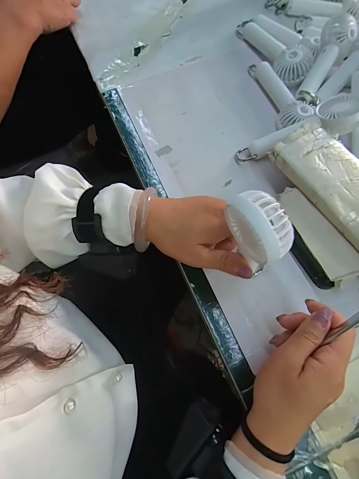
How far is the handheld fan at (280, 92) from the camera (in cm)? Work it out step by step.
Edge pixels: (265, 61), (296, 123)
True size ≈ 10.7 cm
Apparent size = √((296 − 265)² + (123 − 61)²) = 69 px
Focal length ≈ 280 px
Depth = focal length × true size / apparent size = 280 × 10.7 / 69 = 43.4 cm
